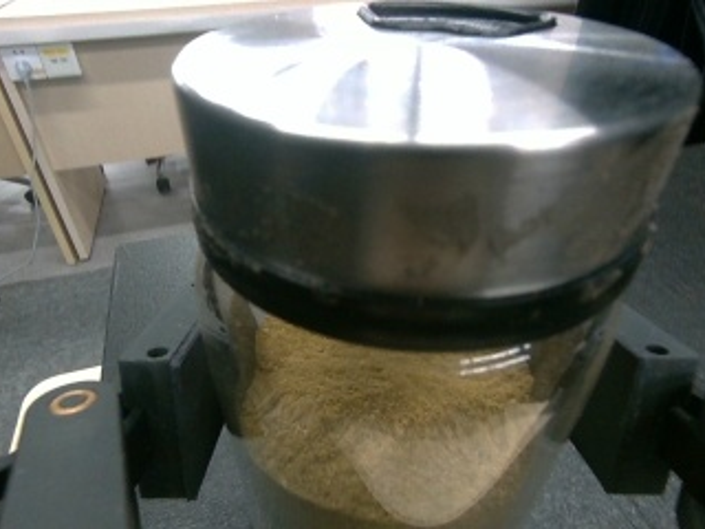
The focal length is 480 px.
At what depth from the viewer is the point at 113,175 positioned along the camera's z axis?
6.484ft

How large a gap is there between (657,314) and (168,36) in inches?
51.23

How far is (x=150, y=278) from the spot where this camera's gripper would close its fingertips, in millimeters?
419

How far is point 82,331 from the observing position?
127.9 centimetres

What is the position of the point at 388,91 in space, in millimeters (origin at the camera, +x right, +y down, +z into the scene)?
(4, -19, 54)

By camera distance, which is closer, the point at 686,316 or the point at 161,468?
the point at 161,468

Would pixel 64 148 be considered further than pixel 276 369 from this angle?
Yes

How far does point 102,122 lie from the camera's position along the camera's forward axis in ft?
4.469

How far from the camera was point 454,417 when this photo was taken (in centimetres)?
6.1

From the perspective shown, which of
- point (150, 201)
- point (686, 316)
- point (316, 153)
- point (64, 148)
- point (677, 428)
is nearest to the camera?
point (316, 153)

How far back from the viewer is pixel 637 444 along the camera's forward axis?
0.077 m

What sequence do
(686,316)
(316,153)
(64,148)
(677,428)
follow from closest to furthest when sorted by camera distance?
1. (316,153)
2. (677,428)
3. (686,316)
4. (64,148)

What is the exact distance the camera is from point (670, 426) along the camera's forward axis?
0.075 meters

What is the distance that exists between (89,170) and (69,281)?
0.472m

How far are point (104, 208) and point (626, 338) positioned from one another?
1.965 metres

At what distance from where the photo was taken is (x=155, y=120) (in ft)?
4.563

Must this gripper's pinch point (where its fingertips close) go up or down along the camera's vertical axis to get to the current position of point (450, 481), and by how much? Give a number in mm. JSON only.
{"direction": "down", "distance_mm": 23}

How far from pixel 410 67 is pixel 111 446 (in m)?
0.061

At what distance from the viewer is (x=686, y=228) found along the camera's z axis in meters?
0.587

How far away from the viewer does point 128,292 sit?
461mm

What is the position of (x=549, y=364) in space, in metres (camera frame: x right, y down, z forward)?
(0.025, 0.013, 0.061)

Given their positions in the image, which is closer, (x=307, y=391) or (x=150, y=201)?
(x=307, y=391)

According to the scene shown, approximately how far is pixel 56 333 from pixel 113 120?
621mm

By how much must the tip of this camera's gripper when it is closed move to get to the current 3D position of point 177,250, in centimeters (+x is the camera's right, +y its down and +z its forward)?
(-19.7, -2.3, 39.9)

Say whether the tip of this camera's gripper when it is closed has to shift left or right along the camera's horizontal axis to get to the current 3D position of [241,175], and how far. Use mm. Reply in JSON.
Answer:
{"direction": "left", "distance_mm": 20}

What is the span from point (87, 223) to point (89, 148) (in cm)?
30.9

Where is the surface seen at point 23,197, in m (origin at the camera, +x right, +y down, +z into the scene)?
(-1.304, -0.266, 1.862)
